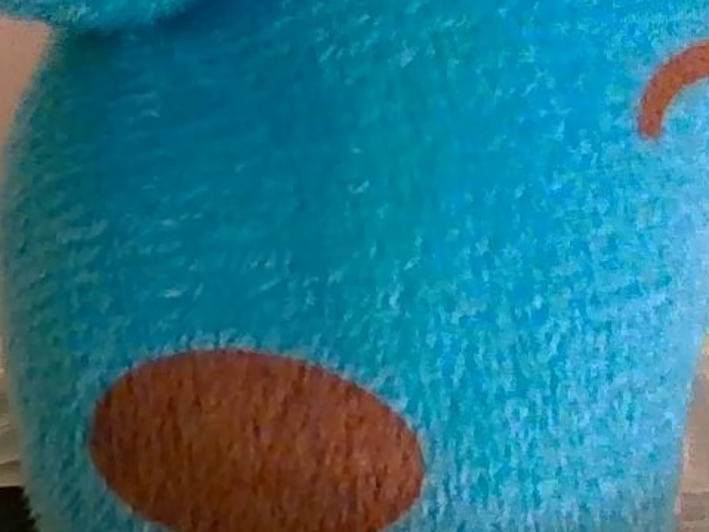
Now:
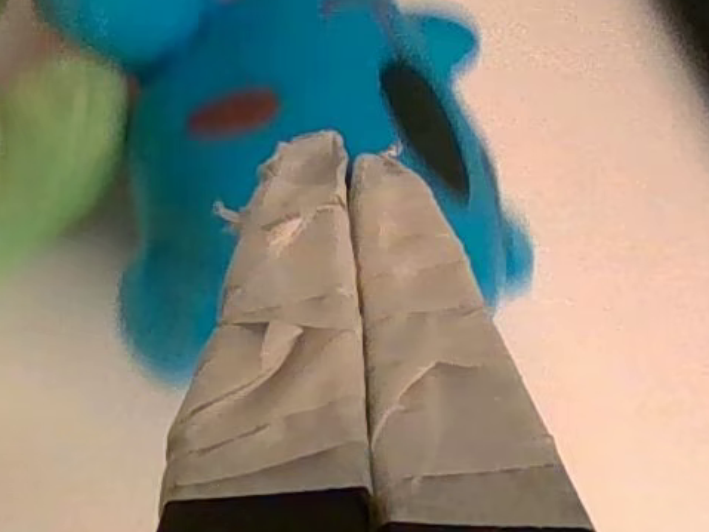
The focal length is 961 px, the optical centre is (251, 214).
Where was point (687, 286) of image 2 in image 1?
out of view
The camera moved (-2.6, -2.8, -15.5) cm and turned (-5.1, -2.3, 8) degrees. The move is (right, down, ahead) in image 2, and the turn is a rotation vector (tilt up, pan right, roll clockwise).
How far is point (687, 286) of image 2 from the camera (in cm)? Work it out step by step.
Match in image 1: out of view, so can't triangulate
Estimated depth ≈ 39.0 cm
